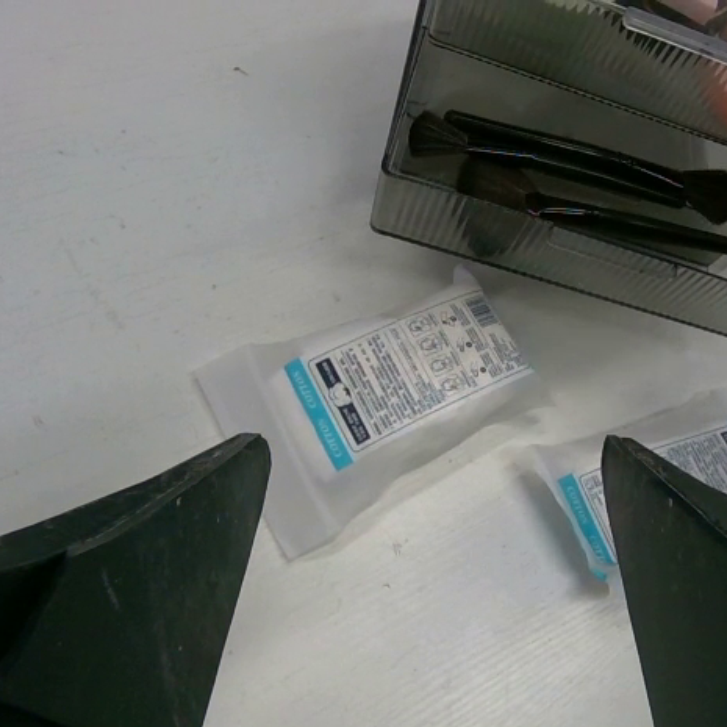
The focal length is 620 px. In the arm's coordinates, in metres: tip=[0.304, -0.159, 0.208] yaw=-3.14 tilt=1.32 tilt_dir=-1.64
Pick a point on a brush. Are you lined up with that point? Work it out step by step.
Brush: pixel (707, 191)
Where the gripper would land if lowered straight down: (348, 560)
Offset right in the image ≈ 0.192 m
Offset up in the image ≈ 0.214 m
Image right, in the arm's axes = (cos(yaw), sin(yaw)) = (cos(-3.14), sin(-3.14)) = (-1.000, -0.002)
Image up, in the arm's axes = (-sin(yaw), cos(yaw)) = (0.002, -1.000)
Move = offset right * image right + offset up * image up = 0.192 * (-1.000, -0.002) + 0.214 * (0.002, -1.000) = (-0.192, -0.214) m
Goal = tip + move = (0.304, -0.159) + (-0.192, -0.214) = (0.112, -0.373) m
Distance to move = sqrt((-0.192)^2 + (-0.214)^2) = 0.288 m
Lined up (within 0.02 m)? 0.288 >= 0.02, so no
